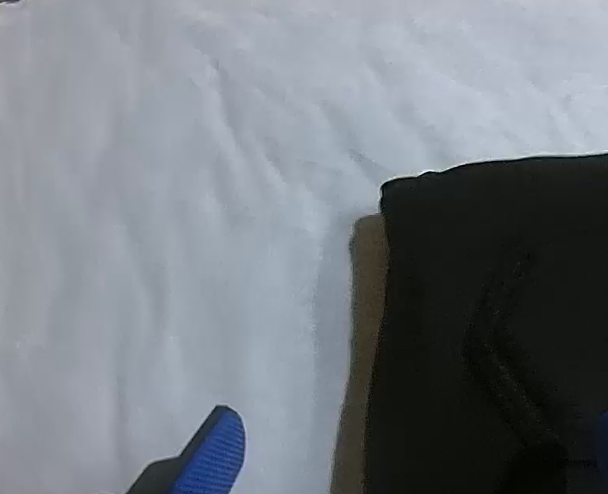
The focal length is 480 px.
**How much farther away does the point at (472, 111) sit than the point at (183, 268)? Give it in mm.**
91

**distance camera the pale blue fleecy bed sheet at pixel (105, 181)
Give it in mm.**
272

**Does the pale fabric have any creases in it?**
Yes, soft creases

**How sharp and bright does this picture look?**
Dim and slightly blurry

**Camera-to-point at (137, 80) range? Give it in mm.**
329

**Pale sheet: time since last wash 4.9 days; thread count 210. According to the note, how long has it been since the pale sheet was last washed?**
The pale sheet was last washed 4.9 days ago.

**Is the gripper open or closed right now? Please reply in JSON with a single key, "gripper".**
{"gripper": "open"}

